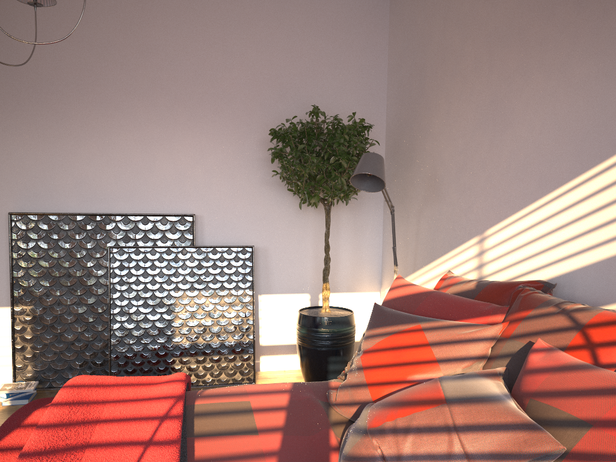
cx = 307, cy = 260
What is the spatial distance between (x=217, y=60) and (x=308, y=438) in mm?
3006

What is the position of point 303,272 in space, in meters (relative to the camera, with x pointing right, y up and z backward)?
(-0.04, -0.09, -4.23)

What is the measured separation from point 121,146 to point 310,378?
215cm

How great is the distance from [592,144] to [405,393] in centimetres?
128

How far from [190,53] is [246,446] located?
306cm

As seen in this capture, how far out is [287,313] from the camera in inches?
167

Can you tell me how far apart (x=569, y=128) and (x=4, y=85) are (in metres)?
3.51

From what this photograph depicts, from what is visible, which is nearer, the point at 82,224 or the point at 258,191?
the point at 82,224

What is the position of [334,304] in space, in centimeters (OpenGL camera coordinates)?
(22, -36, -431)

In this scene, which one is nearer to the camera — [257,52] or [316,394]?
[316,394]

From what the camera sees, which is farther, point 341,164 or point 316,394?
point 341,164

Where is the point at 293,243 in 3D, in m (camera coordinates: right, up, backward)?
(-0.11, 0.13, -4.18)

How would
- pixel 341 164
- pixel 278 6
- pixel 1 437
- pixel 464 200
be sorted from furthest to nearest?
pixel 278 6, pixel 341 164, pixel 464 200, pixel 1 437

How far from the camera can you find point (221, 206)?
13.2ft

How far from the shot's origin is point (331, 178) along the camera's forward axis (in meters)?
3.59

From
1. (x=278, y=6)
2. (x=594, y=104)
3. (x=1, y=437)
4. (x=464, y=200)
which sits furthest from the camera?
(x=278, y=6)

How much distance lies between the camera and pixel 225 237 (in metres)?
4.06

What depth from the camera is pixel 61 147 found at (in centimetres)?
375

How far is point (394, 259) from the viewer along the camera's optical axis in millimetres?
3456

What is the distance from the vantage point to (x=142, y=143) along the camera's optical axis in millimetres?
3860

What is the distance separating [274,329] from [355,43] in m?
2.32

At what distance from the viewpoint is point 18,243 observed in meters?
3.67

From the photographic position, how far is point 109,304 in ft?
12.2
